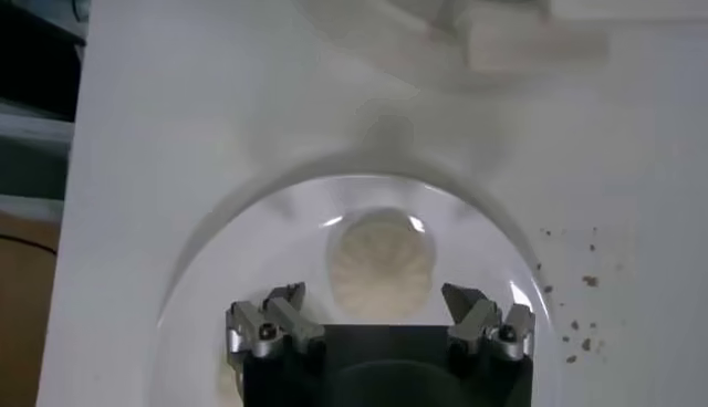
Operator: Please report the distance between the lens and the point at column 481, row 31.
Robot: 12.5 inches
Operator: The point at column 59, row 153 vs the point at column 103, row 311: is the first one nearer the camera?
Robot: no
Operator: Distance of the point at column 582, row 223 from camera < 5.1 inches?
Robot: no
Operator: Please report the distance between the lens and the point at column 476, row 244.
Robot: 11.3 inches
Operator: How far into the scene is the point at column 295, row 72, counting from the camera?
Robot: 11.8 inches
